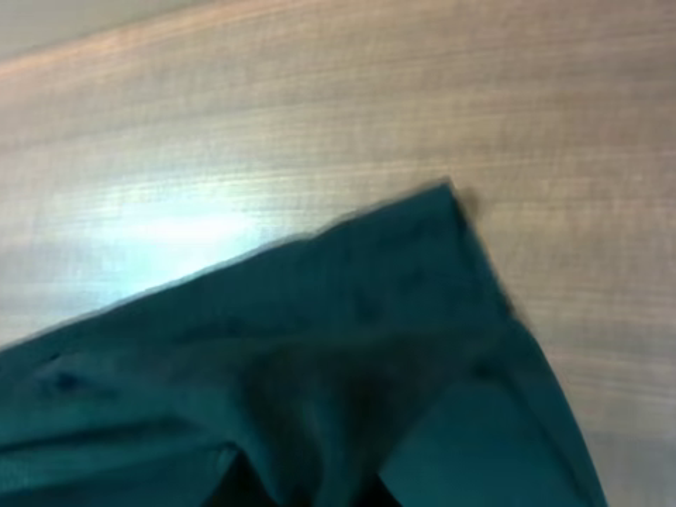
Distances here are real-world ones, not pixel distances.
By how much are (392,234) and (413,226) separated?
0.038 feet

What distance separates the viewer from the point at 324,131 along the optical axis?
0.906 ft

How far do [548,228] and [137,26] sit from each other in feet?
1.096

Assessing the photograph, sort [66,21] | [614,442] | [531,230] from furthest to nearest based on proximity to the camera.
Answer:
[66,21]
[531,230]
[614,442]

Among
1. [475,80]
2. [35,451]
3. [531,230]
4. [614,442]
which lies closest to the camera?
[614,442]

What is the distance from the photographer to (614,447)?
0.657ft

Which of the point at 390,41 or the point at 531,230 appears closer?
the point at 531,230

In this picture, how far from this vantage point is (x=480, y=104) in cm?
24.9

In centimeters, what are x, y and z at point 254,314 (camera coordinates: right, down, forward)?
(-4.8, 3.5, 25.9)

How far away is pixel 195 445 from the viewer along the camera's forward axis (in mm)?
245

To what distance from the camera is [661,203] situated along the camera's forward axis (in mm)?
214

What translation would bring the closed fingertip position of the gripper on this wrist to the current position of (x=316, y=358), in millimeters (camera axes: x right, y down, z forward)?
(-3, 20, 144)

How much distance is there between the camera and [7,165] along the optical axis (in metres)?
0.369

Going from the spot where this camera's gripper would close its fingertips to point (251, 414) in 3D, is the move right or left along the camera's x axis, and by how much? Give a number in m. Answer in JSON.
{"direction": "left", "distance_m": 0.037}

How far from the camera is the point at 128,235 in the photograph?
30.8 centimetres

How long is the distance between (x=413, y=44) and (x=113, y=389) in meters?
0.276

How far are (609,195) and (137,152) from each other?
293 millimetres

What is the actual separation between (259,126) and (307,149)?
40 millimetres

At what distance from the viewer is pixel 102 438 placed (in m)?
0.265

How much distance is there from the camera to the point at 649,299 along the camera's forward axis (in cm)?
20.8

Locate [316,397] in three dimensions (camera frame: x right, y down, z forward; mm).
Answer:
(-11, 72, 229)

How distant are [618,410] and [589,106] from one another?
0.141 metres

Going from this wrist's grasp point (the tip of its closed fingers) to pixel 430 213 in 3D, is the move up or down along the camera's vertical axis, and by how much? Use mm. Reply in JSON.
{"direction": "up", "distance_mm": 55}

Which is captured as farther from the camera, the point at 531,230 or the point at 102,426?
the point at 102,426

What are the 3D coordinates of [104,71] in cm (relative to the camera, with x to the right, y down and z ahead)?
(-18.9, -14.8, 35.3)

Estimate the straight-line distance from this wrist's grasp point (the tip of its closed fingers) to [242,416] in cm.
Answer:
15.6

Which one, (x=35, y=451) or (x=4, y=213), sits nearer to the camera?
(x=35, y=451)
